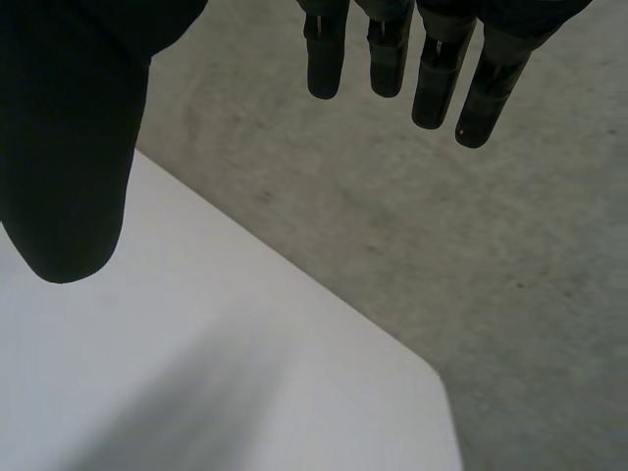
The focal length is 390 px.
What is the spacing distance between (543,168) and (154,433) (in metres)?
0.611

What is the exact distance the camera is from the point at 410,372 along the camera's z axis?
63.1cm

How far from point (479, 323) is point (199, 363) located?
490 millimetres

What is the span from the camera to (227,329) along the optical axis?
0.446 meters

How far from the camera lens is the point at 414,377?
2.048 feet

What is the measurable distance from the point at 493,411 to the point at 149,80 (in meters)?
0.850

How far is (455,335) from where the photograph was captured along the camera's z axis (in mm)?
676

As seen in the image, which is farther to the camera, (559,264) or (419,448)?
(559,264)

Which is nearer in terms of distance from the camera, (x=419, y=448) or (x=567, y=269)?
(x=419, y=448)

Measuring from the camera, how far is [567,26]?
53.5 centimetres

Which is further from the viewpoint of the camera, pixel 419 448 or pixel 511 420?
pixel 511 420

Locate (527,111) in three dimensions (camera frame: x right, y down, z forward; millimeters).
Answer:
(322, -180, 570)

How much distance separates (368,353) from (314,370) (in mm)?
144

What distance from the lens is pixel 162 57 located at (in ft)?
2.137

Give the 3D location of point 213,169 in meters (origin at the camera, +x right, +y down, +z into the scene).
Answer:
(-0.172, -0.112, 0.685)

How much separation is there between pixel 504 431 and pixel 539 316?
234mm

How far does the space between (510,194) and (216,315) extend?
47.6 cm

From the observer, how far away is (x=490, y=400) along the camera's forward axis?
0.693m

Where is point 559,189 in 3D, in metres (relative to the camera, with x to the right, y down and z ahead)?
(0.382, -0.065, 0.587)

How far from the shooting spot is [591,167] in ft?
1.875

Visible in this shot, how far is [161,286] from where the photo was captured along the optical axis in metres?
0.436
